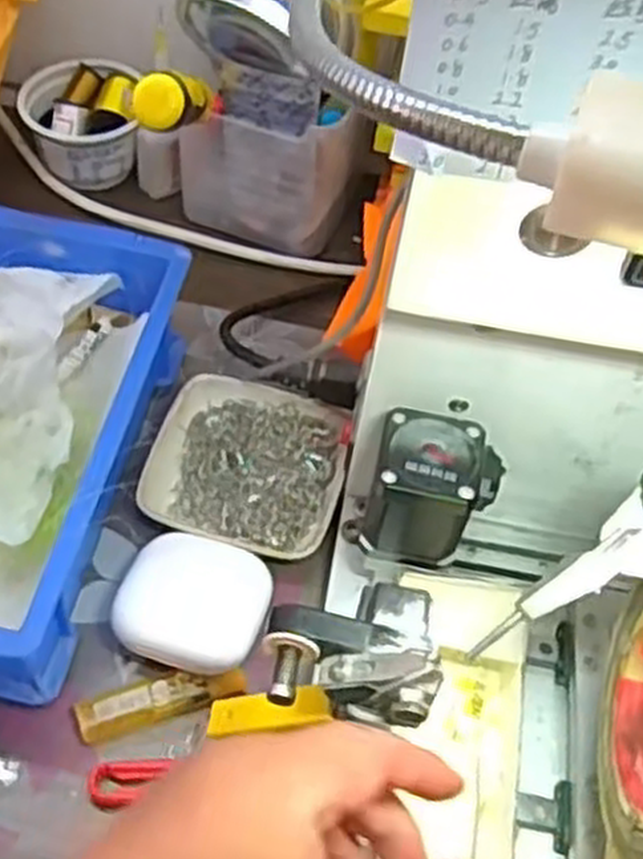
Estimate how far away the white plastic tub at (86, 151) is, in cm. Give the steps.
Edge pixels: (80, 59), (81, 192)
Actual span ≈ 8.8 cm
Apparent span = sqrt((81 - 80)^2 + (192 - 59)^2) = 133 px
Focal length ≈ 970 px
Distance from the camera = focal length * actual span / apparent span = 970 * 8.8 / 133 = 64.2 cm
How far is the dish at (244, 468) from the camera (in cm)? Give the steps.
Edge pixels: (156, 436), (340, 495)
Actual span ≈ 10.1 cm
Apparent span = sqrt((340 - 156)^2 + (495 - 436)^2) = 193 px
Distance from the camera = focal length * actual span / apparent span = 970 * 10.1 / 193 = 50.8 cm
